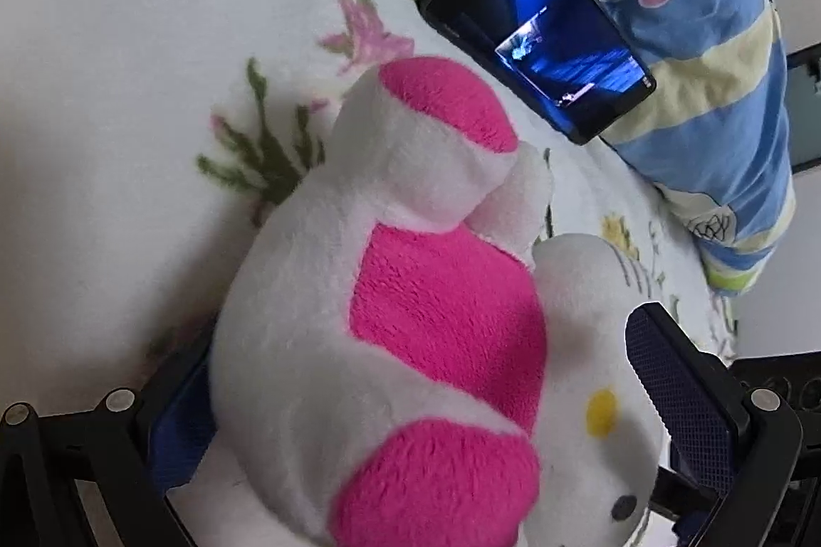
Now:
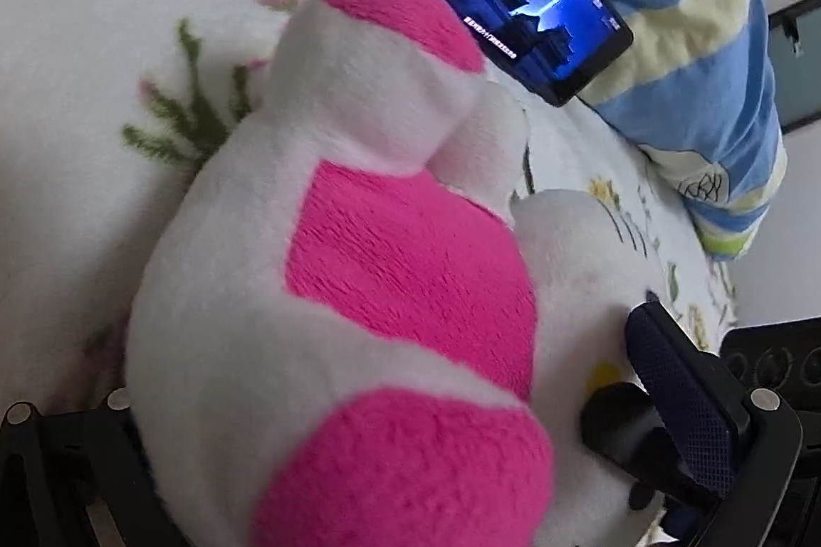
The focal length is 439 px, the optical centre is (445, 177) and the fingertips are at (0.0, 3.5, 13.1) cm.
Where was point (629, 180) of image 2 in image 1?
[641, 216]
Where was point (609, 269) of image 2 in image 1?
[614, 308]
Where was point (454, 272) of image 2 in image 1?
[480, 314]
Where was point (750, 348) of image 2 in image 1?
[750, 377]
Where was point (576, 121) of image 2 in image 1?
[597, 160]
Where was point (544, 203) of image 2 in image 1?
[561, 247]
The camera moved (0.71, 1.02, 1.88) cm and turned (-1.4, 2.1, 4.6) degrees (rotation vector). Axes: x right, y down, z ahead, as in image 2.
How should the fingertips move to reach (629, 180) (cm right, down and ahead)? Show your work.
In image 1: (641, 216)
Lens distortion: too large to triangulate
Estimated depth ≈ 34.0 cm
Right of the camera ≈ 15.1 cm
Down from the camera ≈ 0.2 cm
From the fingertips = (right, down, depth) - fingertips = (15.1, 0.2, 34.0) - (0.0, 3.5, 13.1) = (15.1, -3.3, 20.9) cm
Between the fingers? no
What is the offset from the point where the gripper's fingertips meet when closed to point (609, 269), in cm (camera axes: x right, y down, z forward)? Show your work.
In image 1: (614, 308)
Lens distortion: too large to triangulate
Estimated depth ≈ 11.2 cm
Right of the camera ≈ 4.5 cm
Down from the camera ≈ 2.5 cm
From the fingertips = (right, down, depth) - fingertips = (4.5, 2.5, 11.2) - (0.0, 3.5, 13.1) = (4.5, -1.0, -1.9) cm
Between the fingers? maybe
